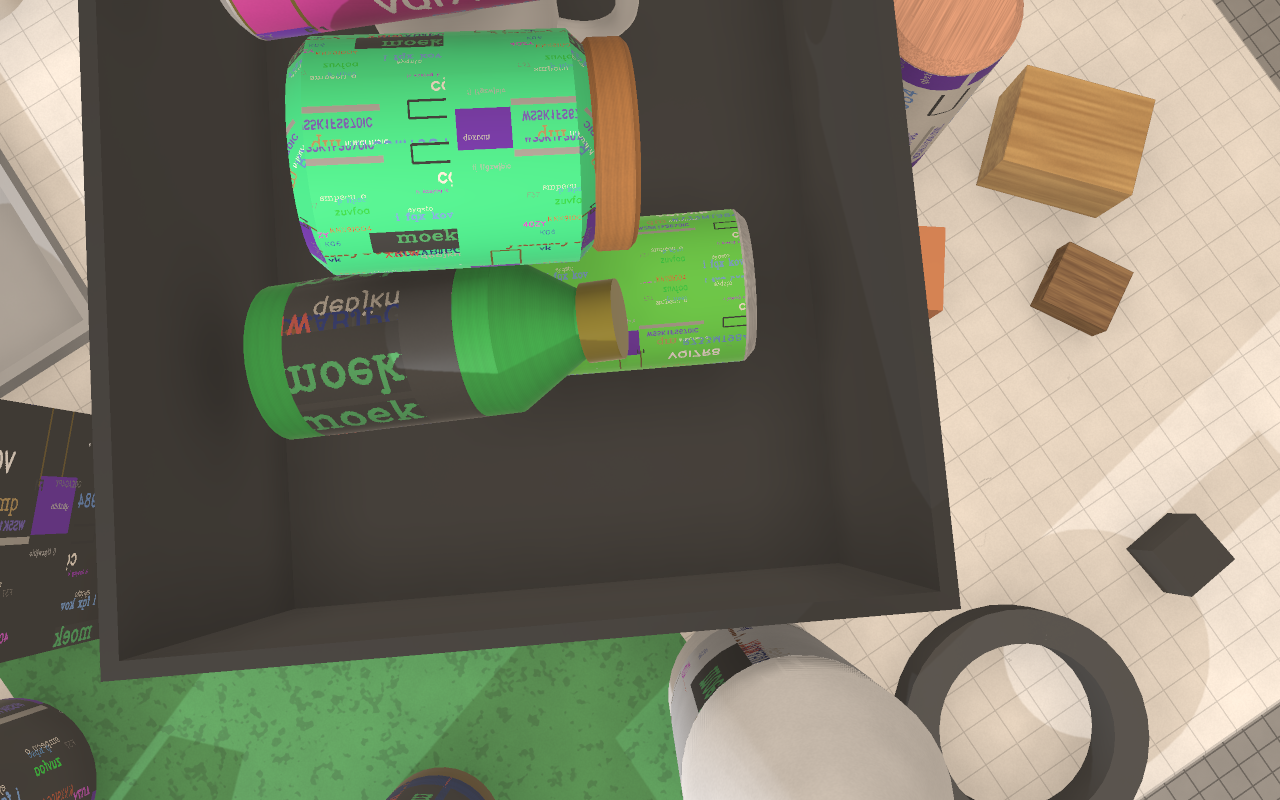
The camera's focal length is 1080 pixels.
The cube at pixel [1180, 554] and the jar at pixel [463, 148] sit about 35.4 centimeters from each other.
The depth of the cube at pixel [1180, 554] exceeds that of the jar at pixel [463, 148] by 13.8 centimeters.
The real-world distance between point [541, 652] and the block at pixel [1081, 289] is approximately 29.7 centimeters.
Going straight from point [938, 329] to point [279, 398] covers 29.7 centimeters.
